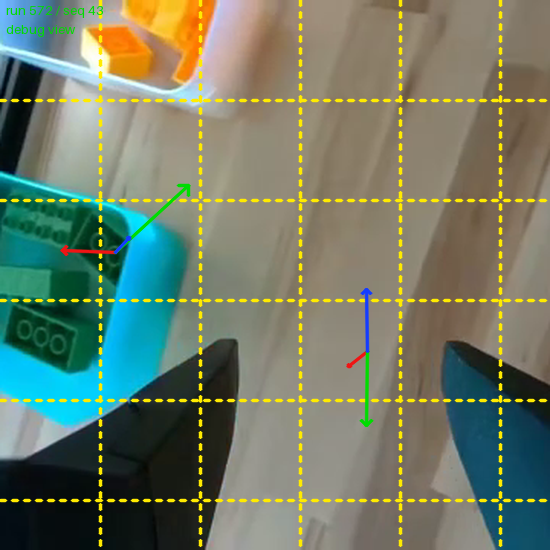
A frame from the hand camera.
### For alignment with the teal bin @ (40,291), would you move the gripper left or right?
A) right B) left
B

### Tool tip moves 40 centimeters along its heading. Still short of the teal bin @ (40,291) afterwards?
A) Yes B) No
B

